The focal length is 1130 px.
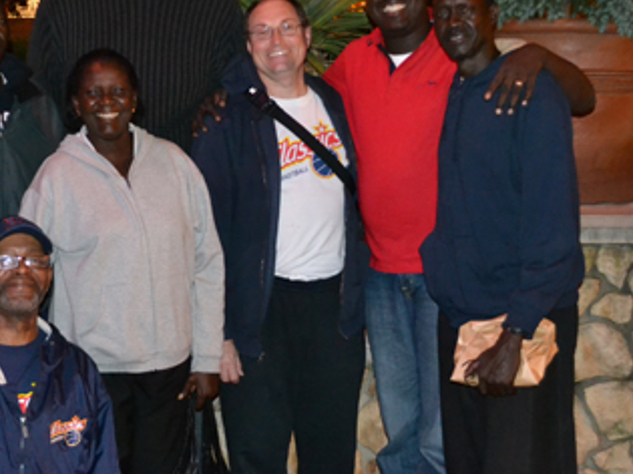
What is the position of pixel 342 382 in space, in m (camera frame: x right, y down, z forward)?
(0.10, 0.56, 4.38)

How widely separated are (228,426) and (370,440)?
86cm

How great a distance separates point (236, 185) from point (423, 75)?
0.79m

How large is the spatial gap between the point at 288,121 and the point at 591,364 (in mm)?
1761

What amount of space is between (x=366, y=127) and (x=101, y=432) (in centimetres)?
159

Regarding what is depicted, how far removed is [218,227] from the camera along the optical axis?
13.9 ft

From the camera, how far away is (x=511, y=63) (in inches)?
147

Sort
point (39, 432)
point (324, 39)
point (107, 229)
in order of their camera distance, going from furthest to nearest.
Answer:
point (324, 39)
point (107, 229)
point (39, 432)

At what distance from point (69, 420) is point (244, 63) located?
5.27 ft

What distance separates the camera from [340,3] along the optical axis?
5526mm

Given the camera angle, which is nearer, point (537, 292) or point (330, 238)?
point (537, 292)

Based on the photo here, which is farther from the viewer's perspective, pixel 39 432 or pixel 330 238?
pixel 330 238

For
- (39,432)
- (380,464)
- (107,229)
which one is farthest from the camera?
(380,464)

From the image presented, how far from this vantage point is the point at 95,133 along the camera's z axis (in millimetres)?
3844

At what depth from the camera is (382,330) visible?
4.31m

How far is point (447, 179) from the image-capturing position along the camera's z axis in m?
3.88

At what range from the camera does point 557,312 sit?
3.86 m

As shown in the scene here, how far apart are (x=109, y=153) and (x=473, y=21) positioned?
4.27 ft

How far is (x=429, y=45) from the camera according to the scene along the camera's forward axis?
4.22 meters

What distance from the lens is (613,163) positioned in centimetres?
521

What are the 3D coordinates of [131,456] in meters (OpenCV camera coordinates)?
(-0.66, 0.78, 4.00)

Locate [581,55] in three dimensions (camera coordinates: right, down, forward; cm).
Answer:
(115, -79, 505)

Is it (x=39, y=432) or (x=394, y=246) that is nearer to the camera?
(x=39, y=432)
